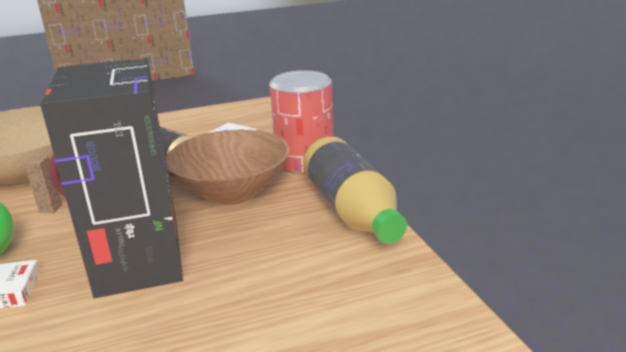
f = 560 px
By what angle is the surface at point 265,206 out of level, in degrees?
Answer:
0°.
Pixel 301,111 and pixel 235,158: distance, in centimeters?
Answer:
10.2 cm.
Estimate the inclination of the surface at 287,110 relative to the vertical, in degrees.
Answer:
0°.
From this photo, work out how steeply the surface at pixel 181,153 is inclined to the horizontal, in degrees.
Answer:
63°.
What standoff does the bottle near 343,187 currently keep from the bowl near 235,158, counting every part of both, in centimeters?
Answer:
2.0 cm.
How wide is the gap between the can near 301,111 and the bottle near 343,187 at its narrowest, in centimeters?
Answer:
2.9 cm.
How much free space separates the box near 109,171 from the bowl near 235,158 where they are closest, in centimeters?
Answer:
1.3 cm.
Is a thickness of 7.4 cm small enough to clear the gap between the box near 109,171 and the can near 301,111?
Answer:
Yes.
